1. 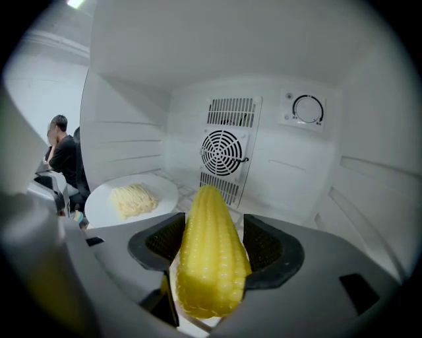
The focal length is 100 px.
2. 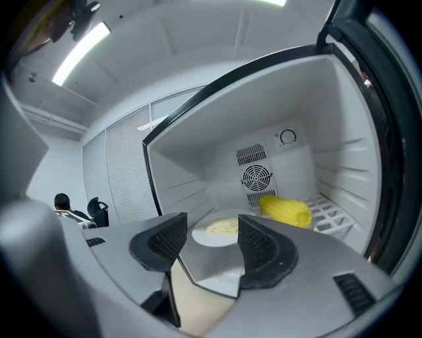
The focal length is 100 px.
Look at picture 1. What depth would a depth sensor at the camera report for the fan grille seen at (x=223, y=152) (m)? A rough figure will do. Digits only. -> 0.16
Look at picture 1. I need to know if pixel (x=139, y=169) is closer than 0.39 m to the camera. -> Yes
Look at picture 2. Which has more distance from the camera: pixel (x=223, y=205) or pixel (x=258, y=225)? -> pixel (x=223, y=205)
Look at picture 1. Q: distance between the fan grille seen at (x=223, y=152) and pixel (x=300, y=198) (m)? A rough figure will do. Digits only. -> 0.13
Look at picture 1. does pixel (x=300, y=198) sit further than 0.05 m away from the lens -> Yes
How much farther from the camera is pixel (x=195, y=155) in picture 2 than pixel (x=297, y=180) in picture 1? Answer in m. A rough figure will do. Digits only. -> 0.23
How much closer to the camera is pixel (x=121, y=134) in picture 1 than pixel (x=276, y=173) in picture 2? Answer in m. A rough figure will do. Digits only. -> 0.10
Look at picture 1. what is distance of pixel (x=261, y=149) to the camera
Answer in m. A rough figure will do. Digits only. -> 0.13
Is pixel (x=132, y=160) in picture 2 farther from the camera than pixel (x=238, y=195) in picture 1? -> Yes
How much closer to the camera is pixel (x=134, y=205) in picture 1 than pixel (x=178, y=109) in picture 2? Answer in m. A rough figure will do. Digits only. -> 0.04
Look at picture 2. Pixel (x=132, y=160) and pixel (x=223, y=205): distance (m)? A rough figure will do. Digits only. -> 1.60
